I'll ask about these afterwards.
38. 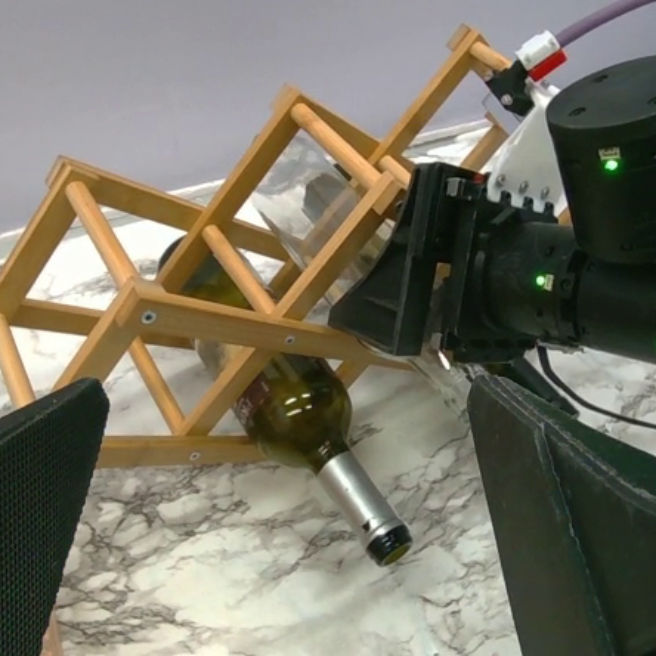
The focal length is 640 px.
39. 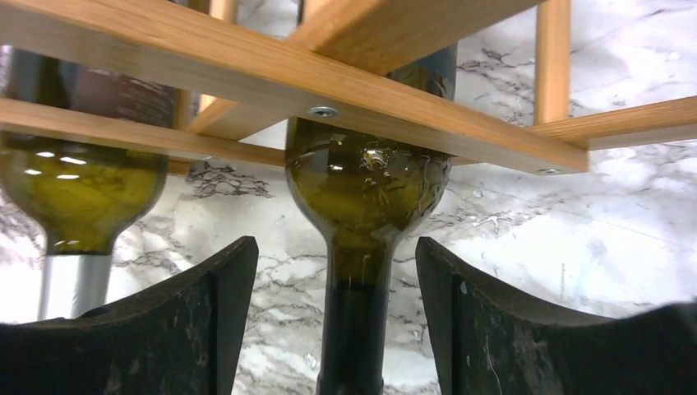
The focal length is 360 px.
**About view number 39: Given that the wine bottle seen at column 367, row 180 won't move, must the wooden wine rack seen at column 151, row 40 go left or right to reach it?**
Right.

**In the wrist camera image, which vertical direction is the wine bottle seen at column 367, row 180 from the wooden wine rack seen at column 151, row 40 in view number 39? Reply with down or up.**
Down.

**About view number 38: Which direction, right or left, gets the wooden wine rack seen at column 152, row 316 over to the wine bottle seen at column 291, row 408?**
Right.

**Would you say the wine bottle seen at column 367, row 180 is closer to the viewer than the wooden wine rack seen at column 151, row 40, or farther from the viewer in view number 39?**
Farther.

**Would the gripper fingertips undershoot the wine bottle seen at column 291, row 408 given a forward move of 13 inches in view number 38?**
No.

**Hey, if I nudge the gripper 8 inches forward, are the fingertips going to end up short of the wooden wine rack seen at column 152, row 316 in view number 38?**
No.

